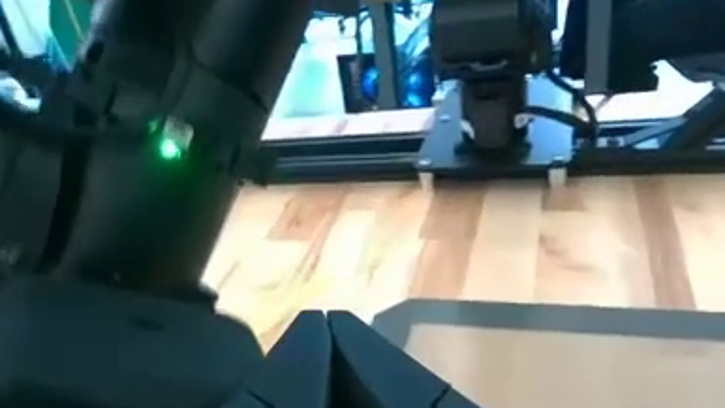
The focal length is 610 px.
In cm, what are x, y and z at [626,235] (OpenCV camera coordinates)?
(18.4, 2.4, 46.0)

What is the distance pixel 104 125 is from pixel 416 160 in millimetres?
455

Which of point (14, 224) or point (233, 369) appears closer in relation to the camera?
point (233, 369)

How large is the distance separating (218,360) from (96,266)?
0.161 feet

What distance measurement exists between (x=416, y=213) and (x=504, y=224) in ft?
0.249

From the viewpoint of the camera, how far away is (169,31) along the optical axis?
0.153 m

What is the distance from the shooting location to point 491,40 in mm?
500

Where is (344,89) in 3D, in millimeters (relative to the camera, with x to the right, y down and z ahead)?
(-82, -464, 2524)

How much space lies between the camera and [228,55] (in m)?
0.158

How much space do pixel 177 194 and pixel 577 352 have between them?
11.10 inches

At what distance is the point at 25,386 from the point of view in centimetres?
8.8

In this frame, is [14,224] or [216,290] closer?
[14,224]

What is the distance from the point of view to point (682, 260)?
42.6 cm

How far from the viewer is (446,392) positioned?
0.075 metres

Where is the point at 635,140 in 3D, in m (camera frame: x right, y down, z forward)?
(0.223, -0.052, 0.544)

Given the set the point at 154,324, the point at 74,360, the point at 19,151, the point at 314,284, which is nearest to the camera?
the point at 74,360

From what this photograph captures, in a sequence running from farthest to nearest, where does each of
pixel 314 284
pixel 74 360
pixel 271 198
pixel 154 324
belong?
pixel 271 198 → pixel 314 284 → pixel 154 324 → pixel 74 360

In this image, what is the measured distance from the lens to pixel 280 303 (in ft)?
1.459

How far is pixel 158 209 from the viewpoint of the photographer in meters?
0.151

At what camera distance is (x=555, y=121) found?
57.6 centimetres

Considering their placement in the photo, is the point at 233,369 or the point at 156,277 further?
the point at 156,277

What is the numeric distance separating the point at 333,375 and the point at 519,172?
484 mm
